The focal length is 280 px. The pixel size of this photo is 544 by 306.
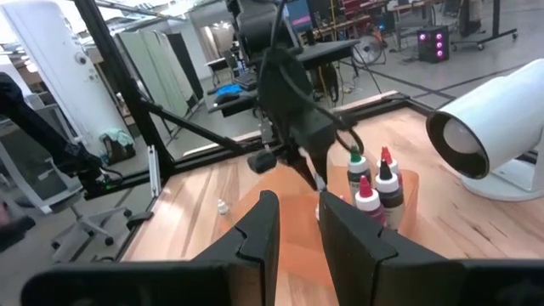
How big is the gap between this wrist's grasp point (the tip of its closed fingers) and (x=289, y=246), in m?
0.256

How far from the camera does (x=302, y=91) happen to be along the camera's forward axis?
13.30 inches

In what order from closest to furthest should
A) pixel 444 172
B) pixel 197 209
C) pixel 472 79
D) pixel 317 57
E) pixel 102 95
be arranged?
1. pixel 444 172
2. pixel 197 209
3. pixel 317 57
4. pixel 472 79
5. pixel 102 95

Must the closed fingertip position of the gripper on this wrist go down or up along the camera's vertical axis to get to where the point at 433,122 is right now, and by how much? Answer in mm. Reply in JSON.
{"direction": "up", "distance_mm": 65}

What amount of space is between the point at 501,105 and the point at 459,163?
0.310 feet

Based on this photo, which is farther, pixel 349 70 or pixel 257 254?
pixel 349 70

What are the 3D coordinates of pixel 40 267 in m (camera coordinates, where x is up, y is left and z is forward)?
(-0.875, 1.803, 2.117)

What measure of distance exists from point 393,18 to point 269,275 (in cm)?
527.9

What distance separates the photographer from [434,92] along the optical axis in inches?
122.36

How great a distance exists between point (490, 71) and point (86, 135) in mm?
5046

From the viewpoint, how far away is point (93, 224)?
2.303 meters

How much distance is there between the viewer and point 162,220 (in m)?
0.609

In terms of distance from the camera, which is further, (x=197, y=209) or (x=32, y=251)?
(x=32, y=251)

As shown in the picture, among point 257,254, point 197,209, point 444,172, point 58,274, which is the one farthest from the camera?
point 197,209

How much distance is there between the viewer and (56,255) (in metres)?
2.134

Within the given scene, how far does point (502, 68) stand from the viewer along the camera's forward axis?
306.7cm

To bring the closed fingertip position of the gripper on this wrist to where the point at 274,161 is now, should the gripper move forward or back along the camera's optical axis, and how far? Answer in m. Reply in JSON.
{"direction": "forward", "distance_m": 0.292}

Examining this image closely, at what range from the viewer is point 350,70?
178.15 inches

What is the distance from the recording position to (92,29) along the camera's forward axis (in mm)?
656

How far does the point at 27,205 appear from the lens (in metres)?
1.952

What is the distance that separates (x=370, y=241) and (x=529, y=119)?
0.389m

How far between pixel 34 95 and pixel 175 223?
423.2cm

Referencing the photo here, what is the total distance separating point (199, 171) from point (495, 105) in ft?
2.236

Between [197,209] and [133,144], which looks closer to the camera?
[197,209]

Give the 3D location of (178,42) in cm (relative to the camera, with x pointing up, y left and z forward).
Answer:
(184.3, 156.2, 452.8)

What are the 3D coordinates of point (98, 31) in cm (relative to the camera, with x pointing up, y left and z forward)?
(29.9, 42.2, 66.0)

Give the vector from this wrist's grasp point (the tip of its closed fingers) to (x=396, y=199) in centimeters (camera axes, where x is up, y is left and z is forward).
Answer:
(-3.7, -14.4, 23.3)
